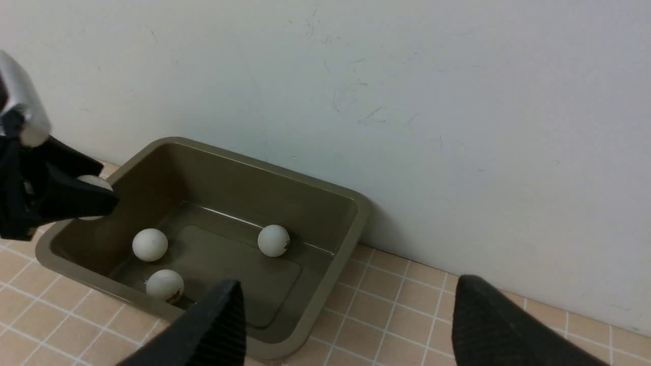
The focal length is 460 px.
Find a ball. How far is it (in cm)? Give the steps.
Location: (274, 235)
Edges: (257, 240), (289, 240)
Apparent span = 289 − 257 = 32 px
Physical span ≈ 3.9 cm
Depth = focal length × physical span ÷ apparent span = 460 × 3.9 ÷ 32 = 56.1 cm
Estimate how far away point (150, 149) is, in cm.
59.1
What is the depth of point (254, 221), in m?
0.624
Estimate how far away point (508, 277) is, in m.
0.558
